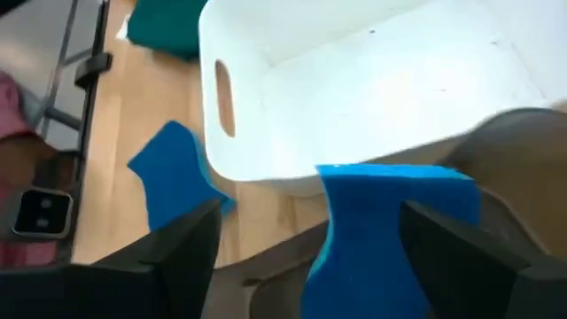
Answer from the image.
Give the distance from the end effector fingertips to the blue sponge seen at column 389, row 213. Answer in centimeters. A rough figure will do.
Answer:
3 centimeters
